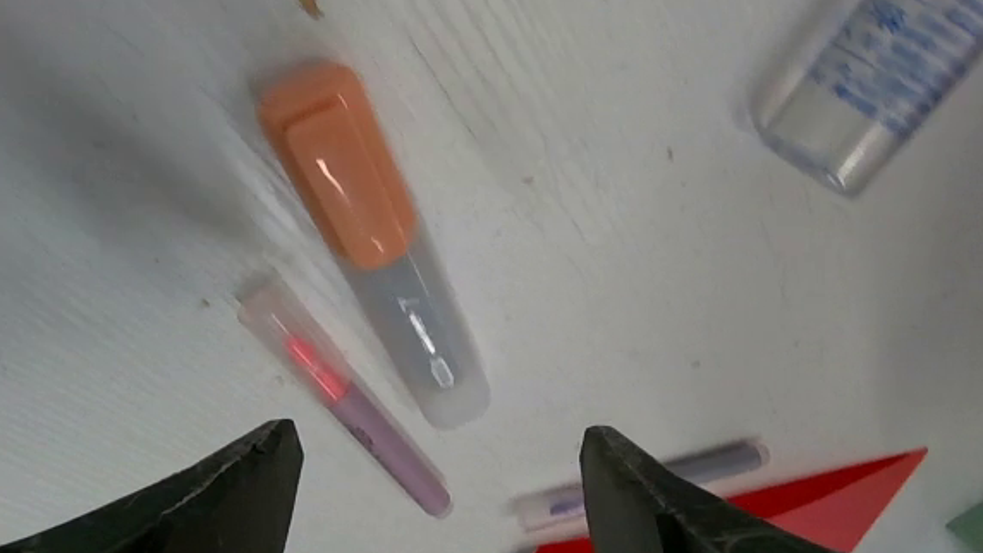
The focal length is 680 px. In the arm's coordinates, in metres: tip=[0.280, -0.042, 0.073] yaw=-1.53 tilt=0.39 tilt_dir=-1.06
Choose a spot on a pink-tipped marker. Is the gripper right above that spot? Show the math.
Pink-tipped marker: at (274, 313)
Where the gripper would land: (374, 293)
Error right in the picture ≈ -0.028 m
Error up in the picture ≈ -0.001 m
Picture right, in the arm's axes = (cos(yaw), sin(yaw)) = (cos(-1.53), sin(-1.53)) = (0.041, -0.999)
Picture up, in the arm's axes = (-sin(yaw), cos(yaw)) = (0.999, 0.041)
Move = error right × picture right + error up × picture up = -0.028 × (0.041, -0.999) + (-0.001) × (0.999, 0.041) = (-0.002, 0.028) m
New position = tip + move = (0.280, -0.042) + (-0.002, 0.028) = (0.278, -0.014) m
Distance to move = √((-0.002)² + 0.028²) = 0.028 m
Lined up (within 0.02 m)? 0.028 ≥ 0.02, so no
